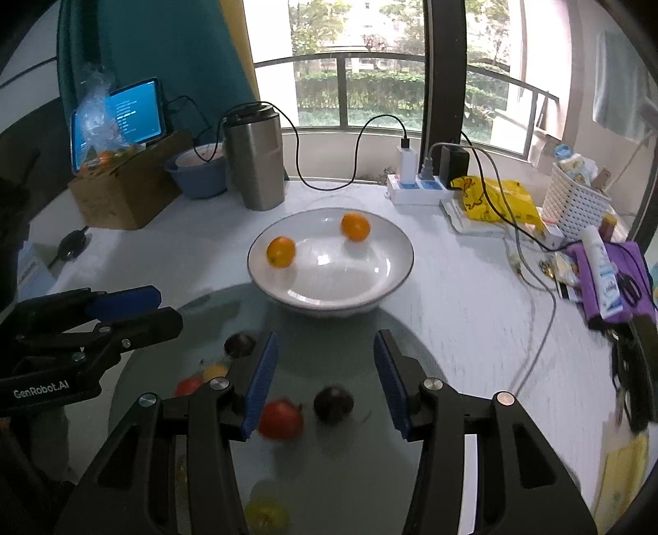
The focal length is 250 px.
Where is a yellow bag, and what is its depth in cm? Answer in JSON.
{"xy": [476, 205], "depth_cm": 30.4}
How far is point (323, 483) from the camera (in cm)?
12.7
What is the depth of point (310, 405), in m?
0.174
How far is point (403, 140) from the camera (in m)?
0.370
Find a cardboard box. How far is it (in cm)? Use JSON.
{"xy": [124, 196], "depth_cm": 32.9}
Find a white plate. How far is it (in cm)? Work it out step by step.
Pixel: (334, 275)
Edges: (247, 261), (413, 261)
Apparent size = 413 - 247 = 166 px
True size ~ 17.2 cm
Depth = focal length * true size / apparent size = 250 * 17.2 / 166 = 25.9 cm
